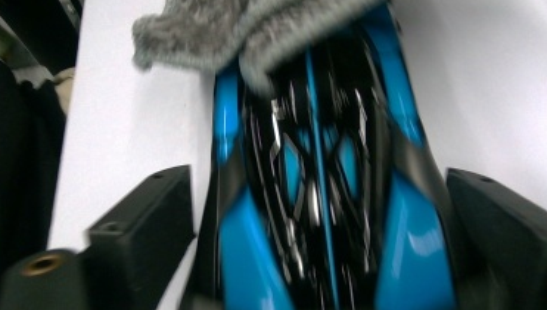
Work out how far pixel [333, 180] is from the blue toy car near [319, 204].
0.8 cm
How far back from the lens is the blue toy car near [319, 204]?
8.6 cm
Is the distance from the camera to pixel [496, 81] greater than the distance to pixel [333, 180]?
yep
